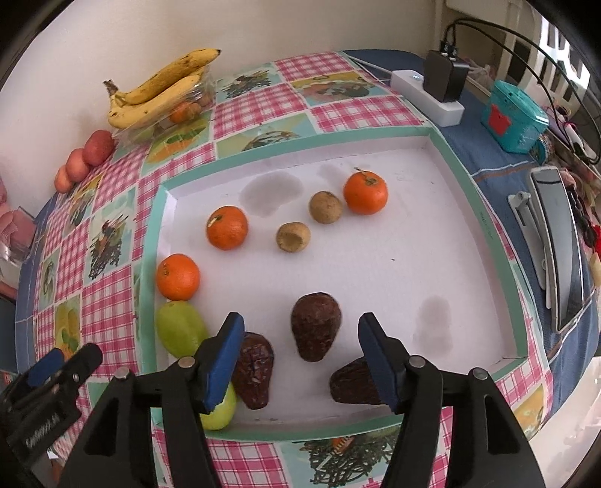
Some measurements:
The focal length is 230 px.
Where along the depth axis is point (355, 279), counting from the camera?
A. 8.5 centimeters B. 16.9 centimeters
B
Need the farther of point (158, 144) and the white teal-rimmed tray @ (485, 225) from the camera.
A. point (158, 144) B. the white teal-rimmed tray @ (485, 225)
A
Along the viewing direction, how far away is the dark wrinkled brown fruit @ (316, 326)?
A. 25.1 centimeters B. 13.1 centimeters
B
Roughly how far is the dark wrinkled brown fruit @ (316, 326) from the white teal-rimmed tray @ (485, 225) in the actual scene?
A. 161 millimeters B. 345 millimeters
A
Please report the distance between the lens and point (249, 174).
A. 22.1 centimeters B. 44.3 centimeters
A
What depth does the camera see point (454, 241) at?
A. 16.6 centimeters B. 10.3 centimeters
A
